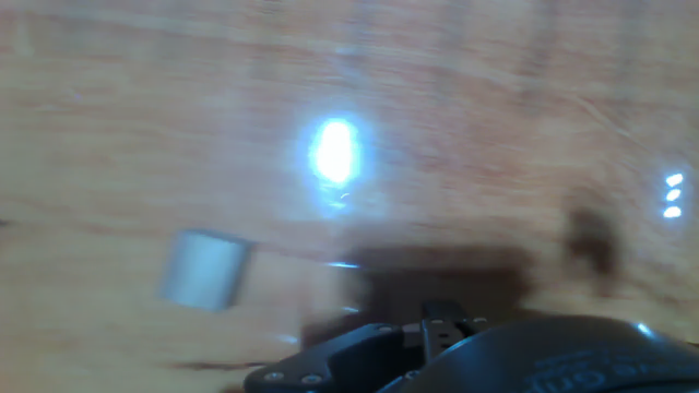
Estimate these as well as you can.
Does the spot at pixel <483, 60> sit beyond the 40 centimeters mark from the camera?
no

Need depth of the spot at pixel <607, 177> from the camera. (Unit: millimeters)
249 millimeters

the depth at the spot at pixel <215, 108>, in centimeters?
24.4 centimeters

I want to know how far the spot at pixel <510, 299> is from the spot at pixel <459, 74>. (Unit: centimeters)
11.5 centimeters

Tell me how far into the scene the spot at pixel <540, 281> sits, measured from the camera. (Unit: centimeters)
24.7 centimeters

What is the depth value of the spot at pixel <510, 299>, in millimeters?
246 millimeters

